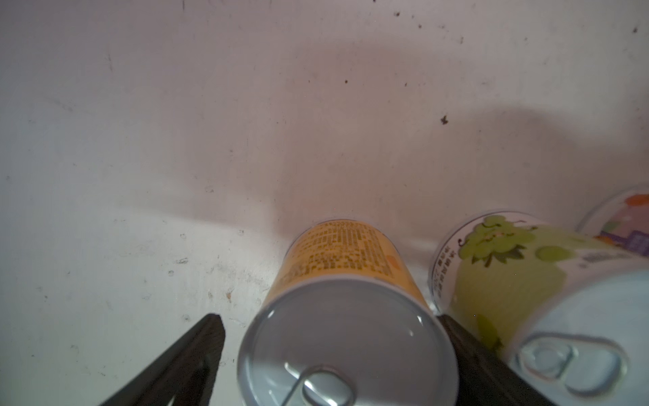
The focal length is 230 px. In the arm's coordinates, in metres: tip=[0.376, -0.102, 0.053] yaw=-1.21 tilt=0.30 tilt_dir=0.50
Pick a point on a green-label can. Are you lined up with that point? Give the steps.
Green-label can: pixel (509, 267)
Going straight down, the gripper lands at: (325, 327)
Offset right in the picture ≈ 0.071 m
Offset up in the picture ≈ 0.026 m
Picture right, in the arm's axes = (cos(yaw), sin(yaw)) = (cos(-1.21), sin(-1.21)) = (0.353, -0.936)
Picture up, in the arm's axes = (-sin(yaw), cos(yaw)) = (0.936, 0.353)
Move = offset right × picture right + offset up × picture up = 0.071 × (0.353, -0.936) + 0.026 × (0.936, 0.353) = (0.049, -0.057) m
Goal = tip + move = (0.376, -0.102) + (0.049, -0.057) = (0.425, -0.159) m
Distance to move = √(0.049² + (-0.057)²) = 0.075 m
Lined up (within 0.02 m)? 0.075 ≥ 0.02, so no
